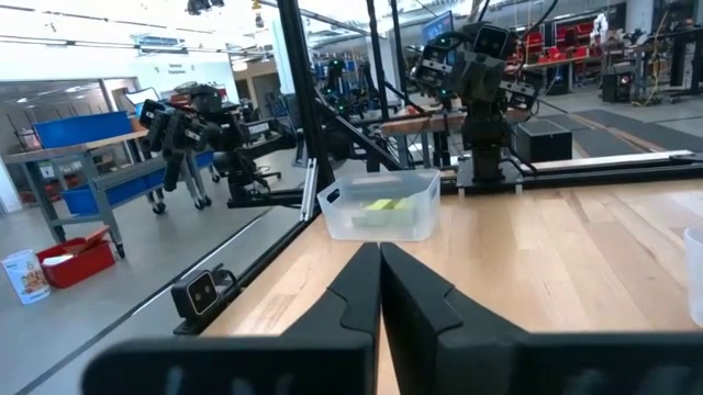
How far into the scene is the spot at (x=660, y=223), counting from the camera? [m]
0.48
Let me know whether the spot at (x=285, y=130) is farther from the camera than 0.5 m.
yes
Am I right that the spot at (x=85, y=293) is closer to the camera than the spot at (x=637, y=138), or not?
yes
